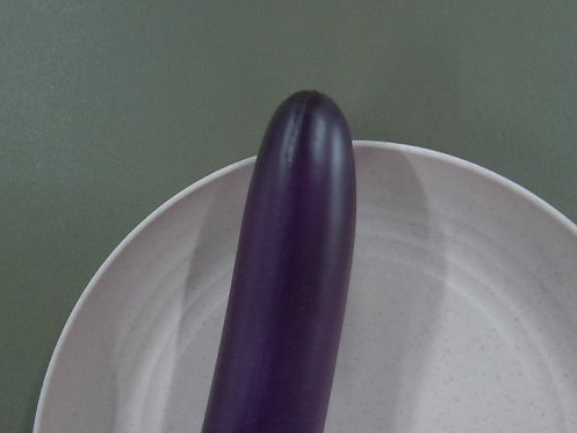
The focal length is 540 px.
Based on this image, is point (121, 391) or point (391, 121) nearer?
point (121, 391)

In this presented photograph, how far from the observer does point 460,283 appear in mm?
211

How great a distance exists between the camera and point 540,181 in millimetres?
226

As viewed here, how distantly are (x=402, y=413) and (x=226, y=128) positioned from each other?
0.141 meters

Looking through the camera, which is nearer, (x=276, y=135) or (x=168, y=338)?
(x=276, y=135)

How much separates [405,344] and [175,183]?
0.394ft

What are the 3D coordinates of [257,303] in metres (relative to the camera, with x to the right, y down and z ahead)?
(-0.010, 0.028, 0.174)

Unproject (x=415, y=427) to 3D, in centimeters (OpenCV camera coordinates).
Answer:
(4.7, 7.9, 20.4)

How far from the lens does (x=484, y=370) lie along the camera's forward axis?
20.5cm

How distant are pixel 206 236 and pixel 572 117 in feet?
0.529

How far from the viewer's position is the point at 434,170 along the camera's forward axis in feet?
0.661

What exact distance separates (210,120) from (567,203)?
0.156 metres

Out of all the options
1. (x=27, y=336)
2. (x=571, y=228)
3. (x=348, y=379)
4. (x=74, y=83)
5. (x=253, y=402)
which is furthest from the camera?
(x=74, y=83)

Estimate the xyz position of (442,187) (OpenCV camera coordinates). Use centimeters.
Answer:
(5.8, -1.1, 20.4)

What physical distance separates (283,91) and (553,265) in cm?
13.2

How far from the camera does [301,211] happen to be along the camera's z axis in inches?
7.01

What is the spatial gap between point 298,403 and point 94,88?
0.177 metres

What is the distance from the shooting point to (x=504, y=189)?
19.6 centimetres

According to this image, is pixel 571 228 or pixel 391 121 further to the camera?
pixel 391 121

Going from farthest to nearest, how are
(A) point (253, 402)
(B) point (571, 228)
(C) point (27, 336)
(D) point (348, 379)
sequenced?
(C) point (27, 336)
(D) point (348, 379)
(B) point (571, 228)
(A) point (253, 402)

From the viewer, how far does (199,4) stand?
0.261 meters

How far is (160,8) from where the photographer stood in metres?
0.263

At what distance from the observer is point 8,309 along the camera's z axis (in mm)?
239
